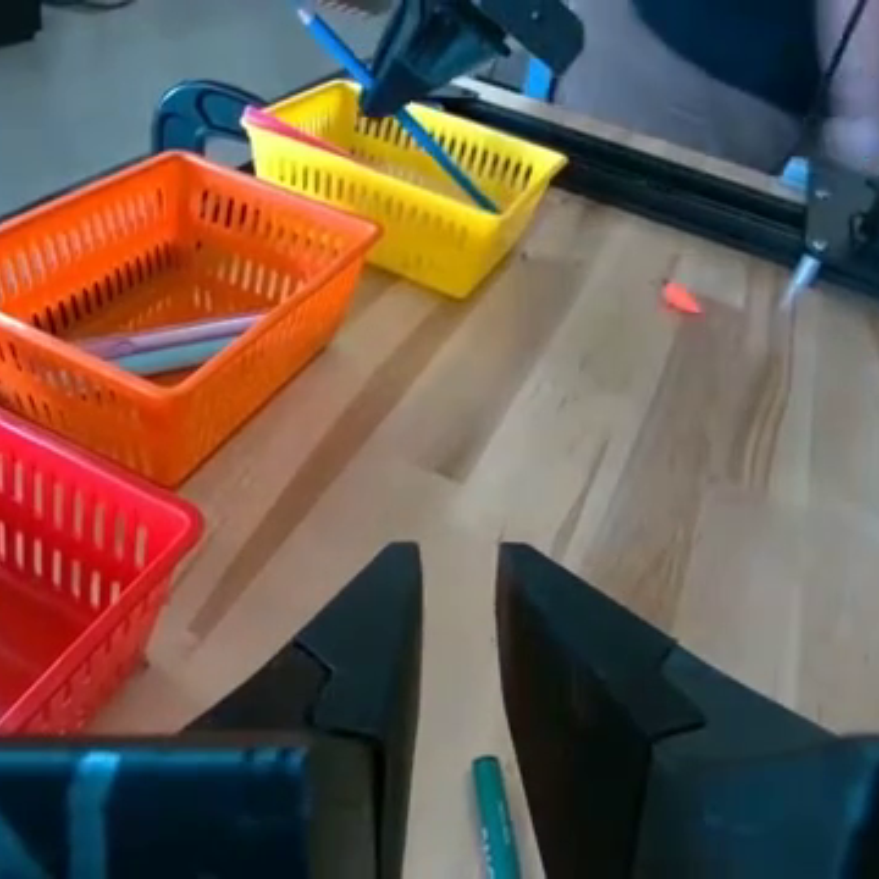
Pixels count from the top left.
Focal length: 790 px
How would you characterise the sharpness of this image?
The image is somewhat soft, with limited fine detail.

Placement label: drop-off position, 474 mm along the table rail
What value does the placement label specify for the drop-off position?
474 mm

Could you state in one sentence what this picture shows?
The picture shows robotic grippers working at a wooden table with colourful plastic baskets and pen-like objects.

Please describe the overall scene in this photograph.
A wooden work surface holds red, orange and yellow plastic baskets along its left side, some with slender items inside. Black gripper jaws extend from the bottom of the view, while another dark gripper holds a blue stick-like object over the yellow basket. A green marker-like object and a small bright orange item also lie on the surface.

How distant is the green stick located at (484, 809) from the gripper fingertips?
I estimate 0.130m.

